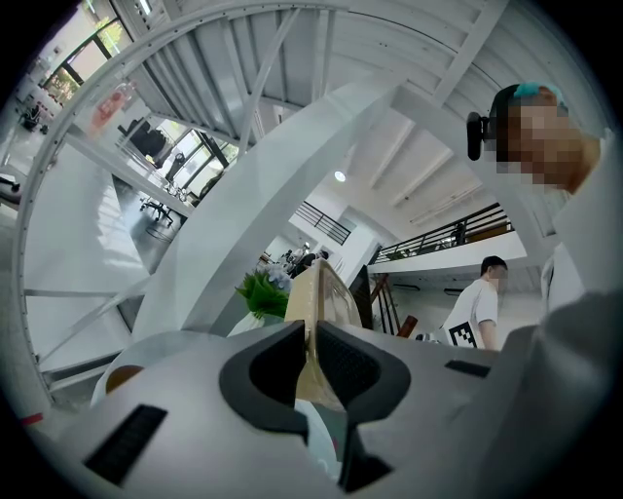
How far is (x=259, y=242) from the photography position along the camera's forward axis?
0.52 meters

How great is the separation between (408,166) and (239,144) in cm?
553.4

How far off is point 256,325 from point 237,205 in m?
0.35

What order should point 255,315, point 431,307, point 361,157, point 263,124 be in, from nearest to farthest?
point 255,315
point 431,307
point 263,124
point 361,157

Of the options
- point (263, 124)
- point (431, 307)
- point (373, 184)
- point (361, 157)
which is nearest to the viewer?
point (431, 307)

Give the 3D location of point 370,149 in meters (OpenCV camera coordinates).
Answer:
(2.071, -3.494, 4.343)

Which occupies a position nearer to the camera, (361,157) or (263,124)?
(263,124)

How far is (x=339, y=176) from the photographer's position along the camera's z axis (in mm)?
5449

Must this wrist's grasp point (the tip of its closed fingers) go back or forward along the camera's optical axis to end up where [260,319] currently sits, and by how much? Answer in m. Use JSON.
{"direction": "forward", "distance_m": 0.253}

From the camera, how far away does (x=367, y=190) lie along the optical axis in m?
5.81

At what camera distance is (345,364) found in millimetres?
75

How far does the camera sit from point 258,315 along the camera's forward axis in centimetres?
36.1

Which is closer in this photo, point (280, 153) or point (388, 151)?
point (280, 153)

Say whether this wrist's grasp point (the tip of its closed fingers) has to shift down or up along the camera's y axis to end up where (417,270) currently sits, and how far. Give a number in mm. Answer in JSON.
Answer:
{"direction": "down", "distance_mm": 401}

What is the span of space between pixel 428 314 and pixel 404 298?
1.08m

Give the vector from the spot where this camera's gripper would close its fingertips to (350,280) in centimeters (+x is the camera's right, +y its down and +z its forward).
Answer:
(63.5, 42.9, 217.9)

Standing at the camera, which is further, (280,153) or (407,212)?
(407,212)

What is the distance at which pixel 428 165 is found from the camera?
11.433ft

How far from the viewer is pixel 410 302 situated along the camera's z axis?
11.574ft

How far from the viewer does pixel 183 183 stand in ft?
12.25

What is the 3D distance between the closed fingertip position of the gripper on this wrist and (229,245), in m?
0.38

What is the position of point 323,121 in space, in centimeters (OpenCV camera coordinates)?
(5.2, -52.0, 48.3)

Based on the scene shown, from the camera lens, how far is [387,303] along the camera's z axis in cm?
321.6

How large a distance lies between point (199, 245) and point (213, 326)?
453 millimetres

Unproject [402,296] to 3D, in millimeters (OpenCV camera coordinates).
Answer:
(2787, 1420, 3955)

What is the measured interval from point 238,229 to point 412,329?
298.5 centimetres

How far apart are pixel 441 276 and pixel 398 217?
386.0cm
